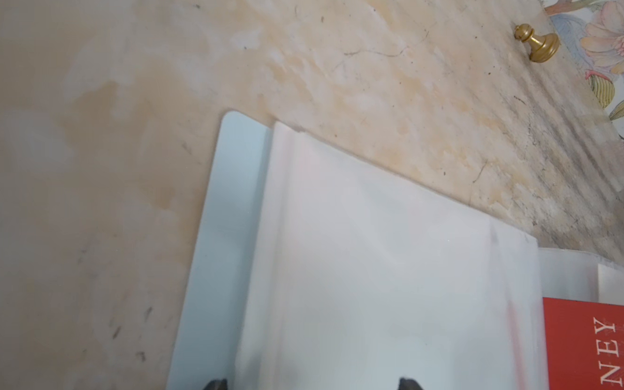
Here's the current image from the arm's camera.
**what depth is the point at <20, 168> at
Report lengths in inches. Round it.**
3

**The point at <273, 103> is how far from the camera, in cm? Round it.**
13

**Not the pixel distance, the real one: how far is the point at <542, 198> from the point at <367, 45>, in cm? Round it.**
20

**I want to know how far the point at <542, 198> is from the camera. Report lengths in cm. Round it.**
27

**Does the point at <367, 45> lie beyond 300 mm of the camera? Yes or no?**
No.

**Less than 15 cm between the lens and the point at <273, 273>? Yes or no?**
Yes.

